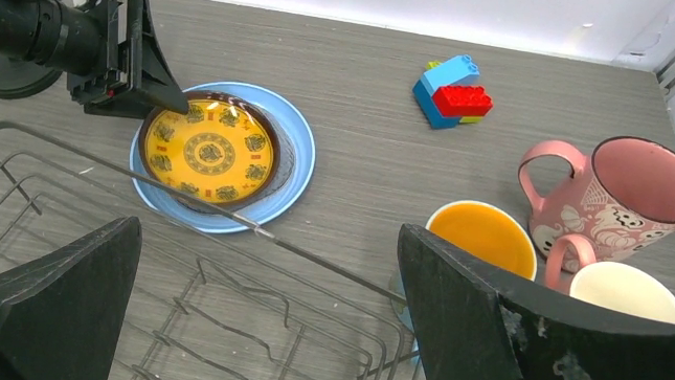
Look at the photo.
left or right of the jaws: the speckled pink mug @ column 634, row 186 right
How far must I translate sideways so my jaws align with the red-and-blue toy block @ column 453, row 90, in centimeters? right: 21.0 centimeters
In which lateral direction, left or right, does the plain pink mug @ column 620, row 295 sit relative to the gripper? right
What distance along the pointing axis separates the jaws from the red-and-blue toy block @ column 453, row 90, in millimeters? 333 millimeters
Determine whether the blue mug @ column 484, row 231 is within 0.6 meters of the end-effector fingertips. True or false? true
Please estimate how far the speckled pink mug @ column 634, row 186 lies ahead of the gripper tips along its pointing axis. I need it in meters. 0.164 meters
